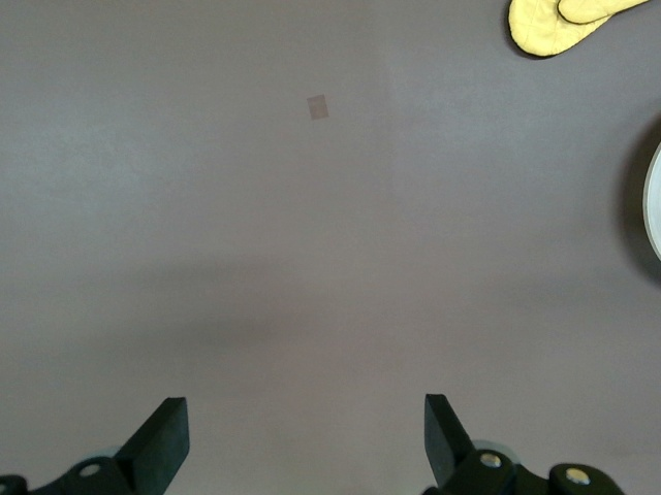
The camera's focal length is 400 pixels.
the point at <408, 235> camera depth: 571 mm
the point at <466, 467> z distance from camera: 102 mm
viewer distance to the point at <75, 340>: 605 mm
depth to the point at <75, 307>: 596 mm
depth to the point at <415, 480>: 638 mm
